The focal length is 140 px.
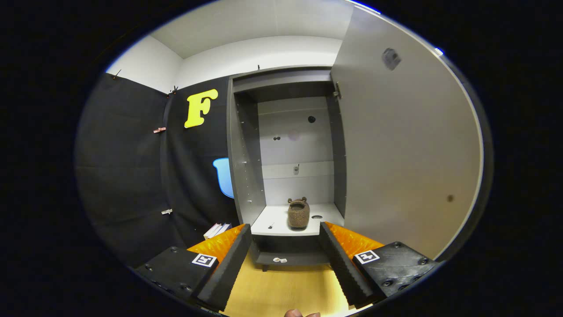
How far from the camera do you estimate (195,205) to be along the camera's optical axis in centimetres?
79.0

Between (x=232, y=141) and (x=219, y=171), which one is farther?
(x=219, y=171)

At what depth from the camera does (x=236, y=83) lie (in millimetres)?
402

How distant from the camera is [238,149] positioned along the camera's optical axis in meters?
0.435

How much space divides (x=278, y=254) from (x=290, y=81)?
75.7 cm

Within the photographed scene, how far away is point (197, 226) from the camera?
2.616 ft

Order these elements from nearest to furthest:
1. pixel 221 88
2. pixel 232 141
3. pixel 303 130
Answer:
pixel 232 141, pixel 303 130, pixel 221 88

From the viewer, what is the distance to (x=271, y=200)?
0.684 m

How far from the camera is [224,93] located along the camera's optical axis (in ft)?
2.509

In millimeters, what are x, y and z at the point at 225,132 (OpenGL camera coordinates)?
(-349, 214, -775)

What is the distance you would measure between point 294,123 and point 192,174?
0.703m

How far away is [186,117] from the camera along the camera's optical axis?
0.762 m

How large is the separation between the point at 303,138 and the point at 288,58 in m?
0.848

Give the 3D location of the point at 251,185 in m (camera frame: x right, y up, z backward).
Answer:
(-0.125, -0.092, -0.526)

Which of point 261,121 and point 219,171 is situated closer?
point 261,121

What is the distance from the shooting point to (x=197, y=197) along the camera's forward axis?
2.557ft

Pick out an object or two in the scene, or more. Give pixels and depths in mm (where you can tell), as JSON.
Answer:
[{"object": "pale shelf", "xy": [275, 218], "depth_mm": 520}, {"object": "light wooden floor", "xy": [281, 290]}, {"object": "tall grey shoe cabinet", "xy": [244, 167], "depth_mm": 473}, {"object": "fuzzy brown slipper-like shoe", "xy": [298, 213], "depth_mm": 431}]

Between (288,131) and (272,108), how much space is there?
5.88 inches
